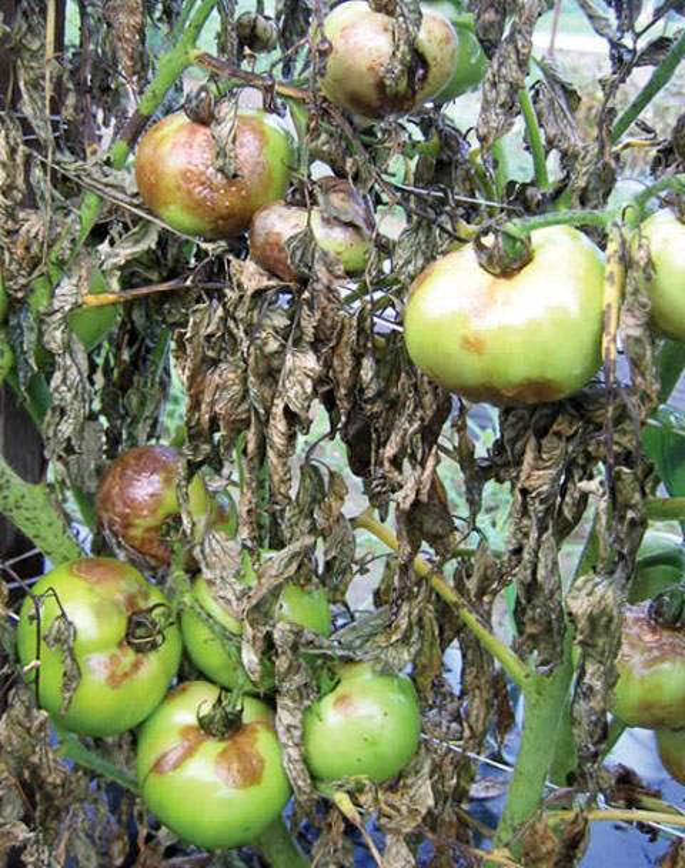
1. how far away is the plant branch @ 453,601 from the camera in this shot
In cm, please. Roughly is fine.
68 centimetres
2. how far away is the large green tomato @ 511,321 from the camera in this shot
In cm, please. Roughly is fine.
52 centimetres
3. how far away is the tomato with brown lesion @ 97,646 from the camera in this shot
In cm, please. Roughly is fine.
67 centimetres
